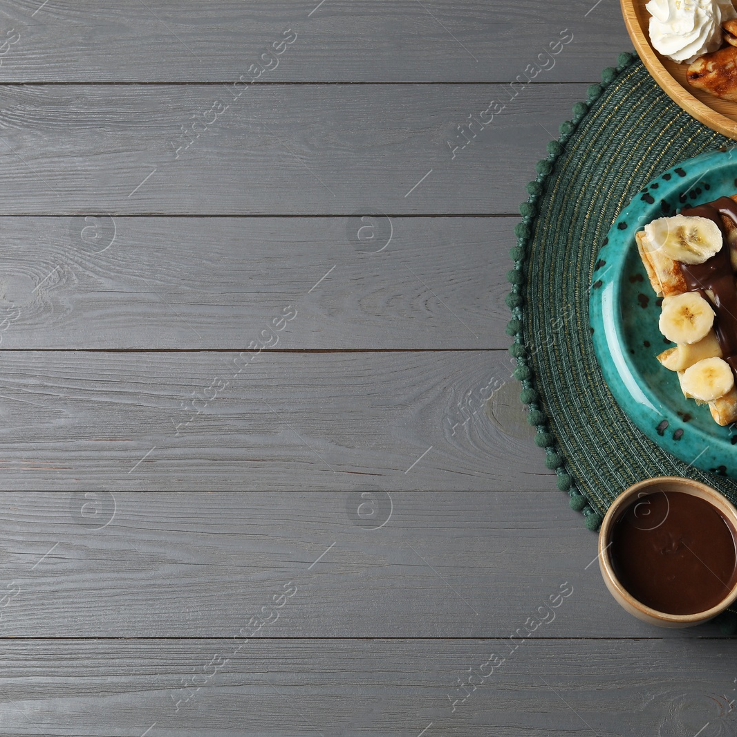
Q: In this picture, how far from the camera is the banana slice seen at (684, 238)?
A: 604 mm
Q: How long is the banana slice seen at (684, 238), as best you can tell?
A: 41 mm
